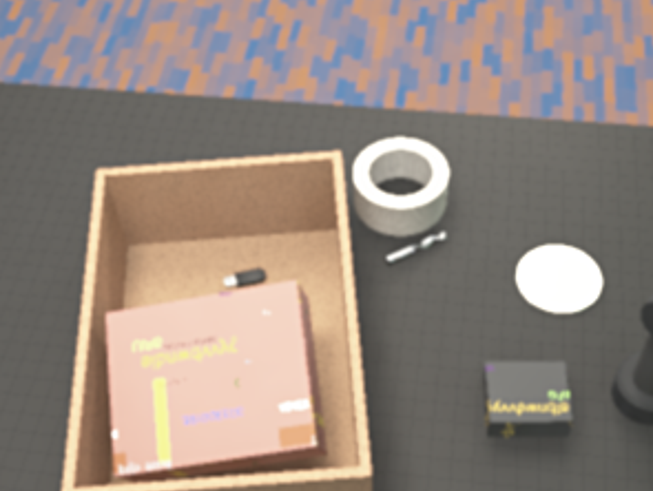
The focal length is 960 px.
Prompt: Give me the difference in range between the surface at (195, 111) and the box at (527, 399), the first being farther. Give it in centimeters. A rough figure will do.
Response: 33

Prompt: At what distance from the camera does the surface at (330, 408) appear in centimeters? A rough figure will do.
Response: 97

Prompt: camera to the coaster at (558, 279) distance pls
Give it in centimeters. A rough figure will do.
Response: 106

Prompt: depth from camera for the surface at (160, 253)
Give it in centimeters. A rough figure will do.
Response: 111

Prompt: What's nearer the camera in this picture, the surface at (249, 209) or the surface at (153, 85)?
Response: surface at (249, 209)

Prompt: How far away from the viewer does the surface at (322, 268) sit in centimeters? A rough figure will do.
Response: 109

Prompt: For this image, determine the depth of the surface at (138, 290). Give it in centimeters. A rough figure will do.
Response: 108

